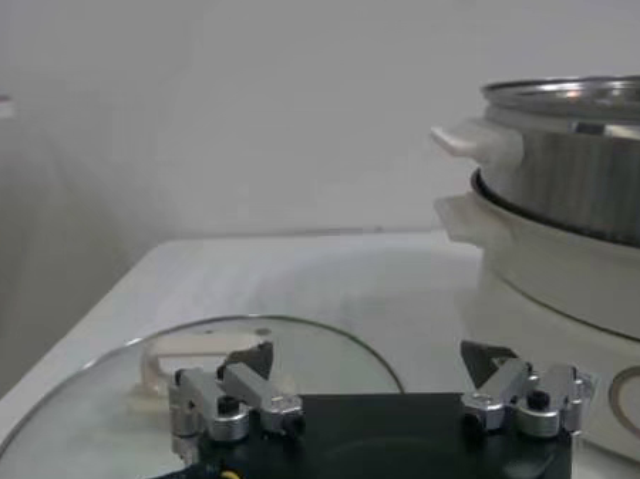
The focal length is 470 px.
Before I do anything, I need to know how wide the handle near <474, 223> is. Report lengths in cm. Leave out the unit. 3.0
